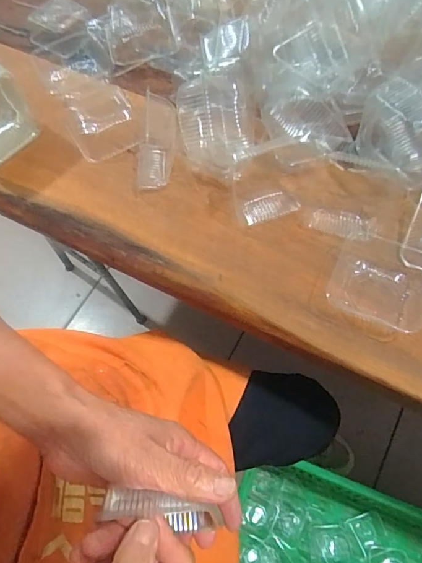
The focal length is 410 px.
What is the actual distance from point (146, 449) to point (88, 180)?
0.27 metres

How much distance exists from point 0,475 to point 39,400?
11.3 centimetres

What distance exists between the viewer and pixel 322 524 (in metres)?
0.80

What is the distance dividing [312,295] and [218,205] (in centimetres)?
12.4

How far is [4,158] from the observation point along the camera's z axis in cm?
42.7

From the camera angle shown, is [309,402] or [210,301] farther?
[309,402]

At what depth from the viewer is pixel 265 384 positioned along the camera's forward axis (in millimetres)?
473

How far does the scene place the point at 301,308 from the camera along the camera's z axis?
0.34 metres

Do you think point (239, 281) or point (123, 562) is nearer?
point (123, 562)

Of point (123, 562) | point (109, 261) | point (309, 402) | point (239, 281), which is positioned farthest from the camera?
point (309, 402)

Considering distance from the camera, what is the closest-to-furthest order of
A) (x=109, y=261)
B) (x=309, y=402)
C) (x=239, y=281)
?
1. (x=239, y=281)
2. (x=109, y=261)
3. (x=309, y=402)

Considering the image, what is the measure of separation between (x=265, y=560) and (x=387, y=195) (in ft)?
2.45

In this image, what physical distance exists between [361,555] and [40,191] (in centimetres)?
86.6

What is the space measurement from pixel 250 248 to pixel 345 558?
2.445 ft

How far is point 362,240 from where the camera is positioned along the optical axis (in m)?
0.36

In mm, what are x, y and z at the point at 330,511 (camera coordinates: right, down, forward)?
(244, 471, 812)

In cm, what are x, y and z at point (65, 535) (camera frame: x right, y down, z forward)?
(-12.6, 22.1, 35.3)

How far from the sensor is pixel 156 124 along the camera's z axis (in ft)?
1.40

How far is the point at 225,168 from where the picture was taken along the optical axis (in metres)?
0.40

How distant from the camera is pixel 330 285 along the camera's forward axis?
0.34m

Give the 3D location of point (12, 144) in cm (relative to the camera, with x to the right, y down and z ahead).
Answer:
(-20.2, -13.9, 43.0)

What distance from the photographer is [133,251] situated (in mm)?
377

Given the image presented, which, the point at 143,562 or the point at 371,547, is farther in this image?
the point at 371,547
